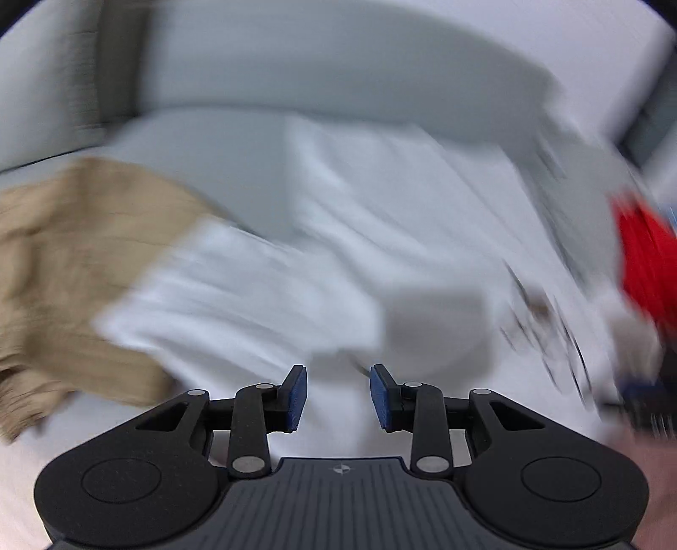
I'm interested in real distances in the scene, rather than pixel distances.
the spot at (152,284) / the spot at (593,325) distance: 19.4 in.
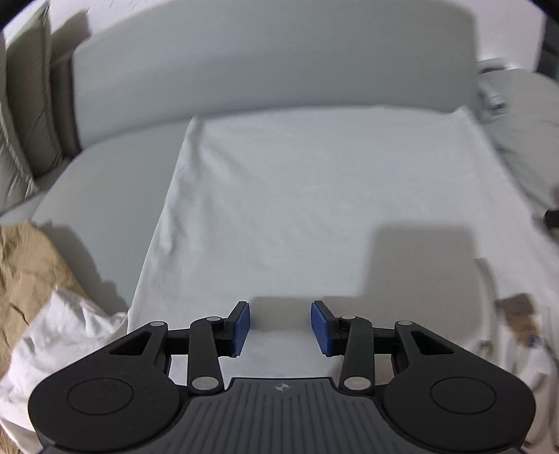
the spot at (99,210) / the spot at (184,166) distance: 4.4 in.
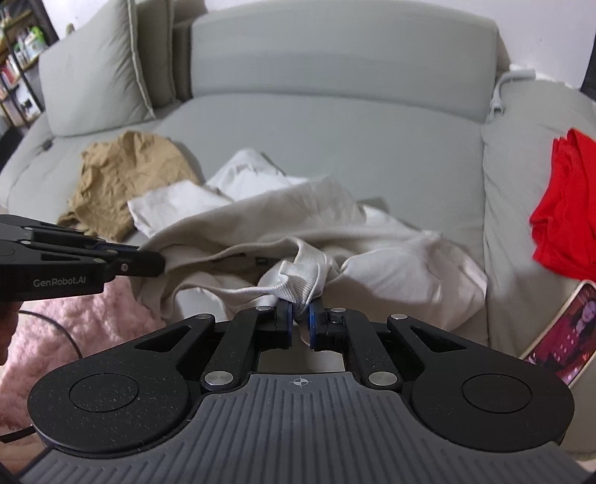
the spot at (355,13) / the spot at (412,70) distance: 7.8 in.
